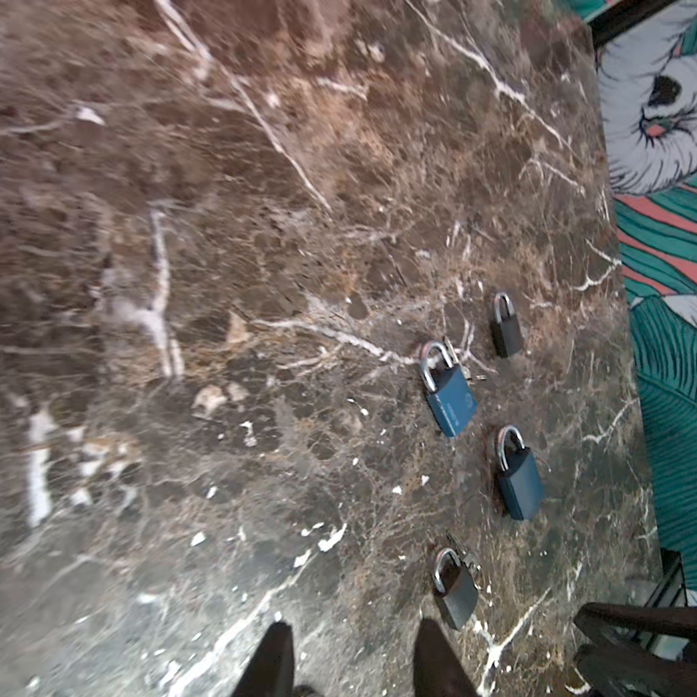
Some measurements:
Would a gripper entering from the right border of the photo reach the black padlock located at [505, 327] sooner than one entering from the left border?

Yes

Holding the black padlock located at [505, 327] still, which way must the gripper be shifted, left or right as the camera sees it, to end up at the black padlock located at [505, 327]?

Right

